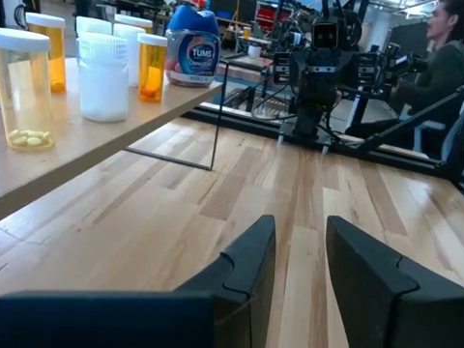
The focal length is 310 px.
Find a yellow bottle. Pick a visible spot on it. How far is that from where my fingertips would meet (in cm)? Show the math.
Where the fingertips would meet: pixel (306, 231), depth: about 11.0 cm
Yellow bottle: pixel (154, 43), depth: about 28.3 cm
Ahead = object depth - fingertip depth = 28.3 - 11.0 = 17.3 cm
Right of the fingertips: about -12.2 cm
Down from the fingertips: about -14.0 cm
Total distance = sqrt(ahead^2 + right^2 + down^2) = sqrt(17.3^2 + (-12.2)^2 + (-14.0)^2) = 25.4 cm
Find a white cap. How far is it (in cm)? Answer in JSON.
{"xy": [10, 39], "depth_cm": 14.9}
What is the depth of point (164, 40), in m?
0.289
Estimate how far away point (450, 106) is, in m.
0.691
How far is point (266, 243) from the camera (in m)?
0.081
